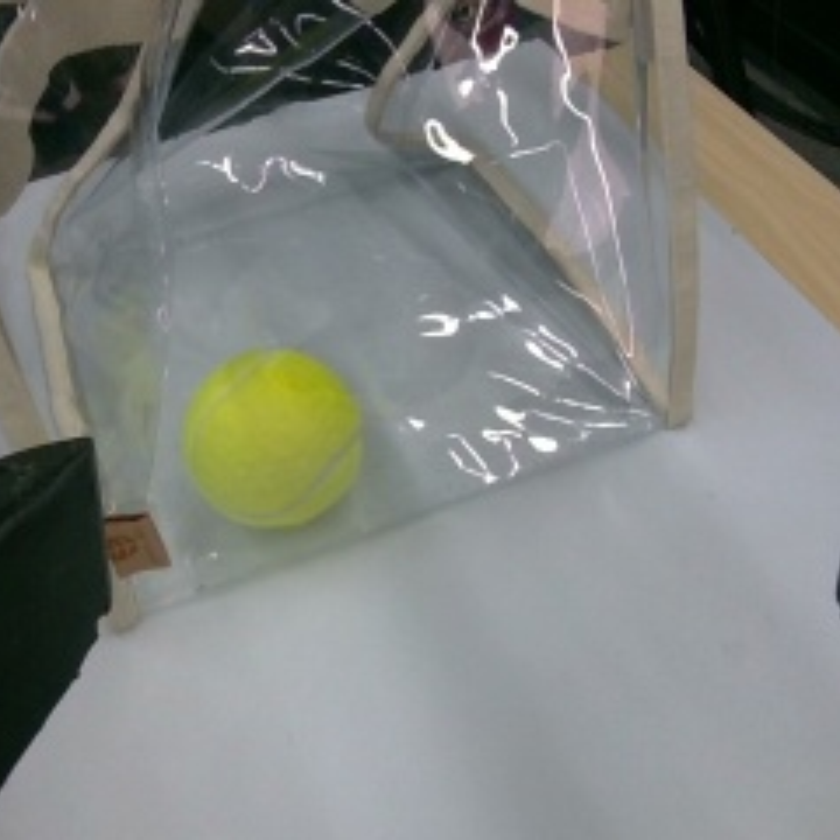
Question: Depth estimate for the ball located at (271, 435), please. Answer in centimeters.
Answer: 25.8 centimeters

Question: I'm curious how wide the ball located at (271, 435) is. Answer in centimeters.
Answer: 6.3 centimeters

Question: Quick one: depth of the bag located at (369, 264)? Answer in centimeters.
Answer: 38.7 centimeters

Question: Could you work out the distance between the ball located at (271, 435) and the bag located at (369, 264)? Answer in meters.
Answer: 0.157 meters

